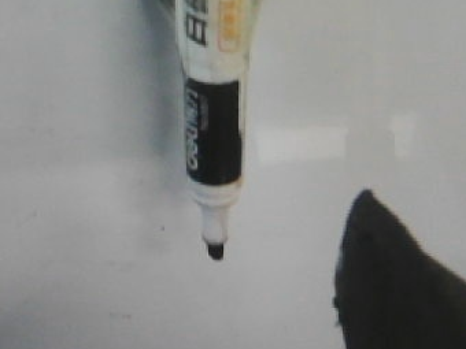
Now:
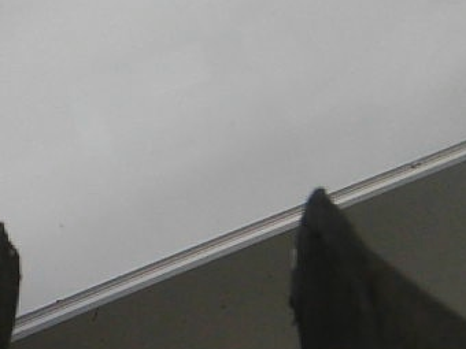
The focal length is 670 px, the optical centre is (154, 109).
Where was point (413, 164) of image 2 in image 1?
out of view
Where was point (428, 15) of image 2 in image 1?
out of view
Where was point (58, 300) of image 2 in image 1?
out of view
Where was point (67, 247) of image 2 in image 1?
out of view
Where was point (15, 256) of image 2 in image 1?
on the gripper
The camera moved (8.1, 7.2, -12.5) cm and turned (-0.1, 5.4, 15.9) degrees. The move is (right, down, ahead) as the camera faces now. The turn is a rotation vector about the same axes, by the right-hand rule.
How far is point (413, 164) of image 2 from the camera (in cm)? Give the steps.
Same point in image 1: out of view, so can't triangulate
Estimated depth ≈ 48.1 cm
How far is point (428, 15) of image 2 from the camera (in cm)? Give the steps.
Same point in image 1: out of view, so can't triangulate
Estimated depth ≈ 41.5 cm
